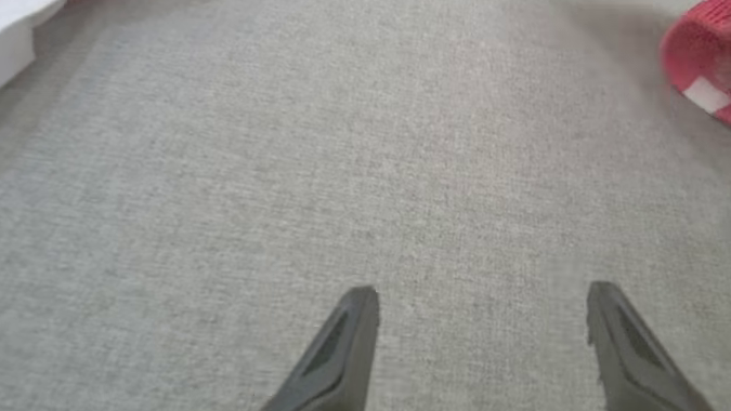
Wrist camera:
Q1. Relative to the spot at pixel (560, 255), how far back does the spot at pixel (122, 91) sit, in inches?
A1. I'd say 1.6 inches.

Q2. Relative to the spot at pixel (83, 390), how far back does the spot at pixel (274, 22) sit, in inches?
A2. I'd say 4.3 inches.

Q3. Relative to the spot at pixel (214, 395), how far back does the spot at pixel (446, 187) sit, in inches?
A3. I'd say 1.8 inches.

